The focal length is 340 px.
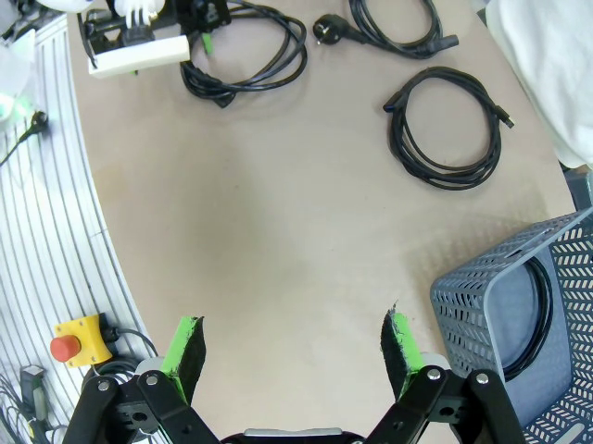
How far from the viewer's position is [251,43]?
368 millimetres

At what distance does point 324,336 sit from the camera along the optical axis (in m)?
0.35

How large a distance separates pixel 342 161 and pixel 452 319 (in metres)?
0.21

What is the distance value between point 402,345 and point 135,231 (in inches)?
12.64

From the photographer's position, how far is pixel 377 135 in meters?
0.37

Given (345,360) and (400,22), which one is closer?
(345,360)

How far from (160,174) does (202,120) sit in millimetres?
77

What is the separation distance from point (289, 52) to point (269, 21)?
57 mm

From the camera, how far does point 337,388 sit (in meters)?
0.34

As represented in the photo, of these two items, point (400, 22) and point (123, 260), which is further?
point (400, 22)

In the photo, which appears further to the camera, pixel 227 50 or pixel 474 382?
pixel 227 50

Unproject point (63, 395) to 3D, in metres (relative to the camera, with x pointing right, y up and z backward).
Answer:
(-0.422, -0.300, -0.445)

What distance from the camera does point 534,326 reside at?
36.0cm

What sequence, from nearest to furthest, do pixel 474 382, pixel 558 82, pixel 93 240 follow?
1. pixel 474 382
2. pixel 558 82
3. pixel 93 240

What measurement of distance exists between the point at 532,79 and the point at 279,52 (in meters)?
0.36

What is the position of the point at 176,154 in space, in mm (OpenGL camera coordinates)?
(-135, 85, -352)

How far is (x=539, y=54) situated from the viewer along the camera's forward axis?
0.34 metres

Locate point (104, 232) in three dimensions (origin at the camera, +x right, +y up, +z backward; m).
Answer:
(-0.311, -0.005, -0.479)

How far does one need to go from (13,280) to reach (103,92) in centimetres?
40.5

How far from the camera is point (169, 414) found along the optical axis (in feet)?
0.25

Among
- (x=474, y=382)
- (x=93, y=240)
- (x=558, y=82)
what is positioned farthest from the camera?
(x=93, y=240)

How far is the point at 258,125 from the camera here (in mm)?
360

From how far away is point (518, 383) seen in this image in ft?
1.16
